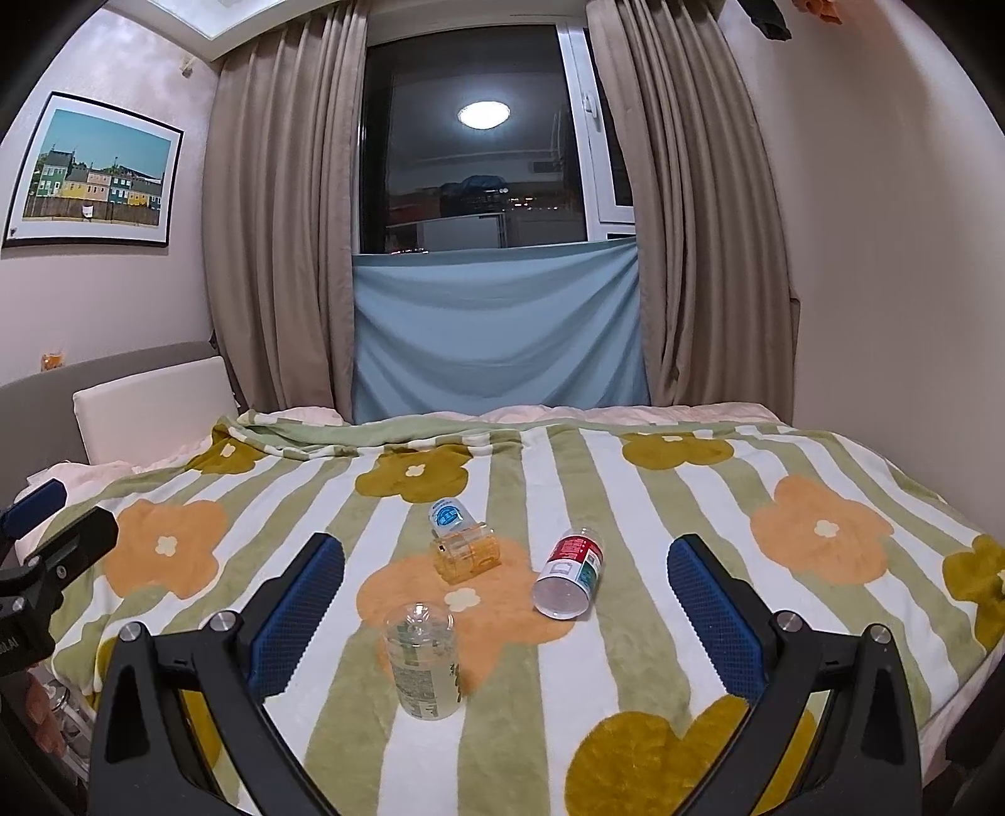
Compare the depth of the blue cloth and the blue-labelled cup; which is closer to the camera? the blue-labelled cup
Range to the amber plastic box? 0.485 meters
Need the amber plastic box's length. 0.092 meters
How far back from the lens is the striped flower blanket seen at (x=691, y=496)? 0.591 meters
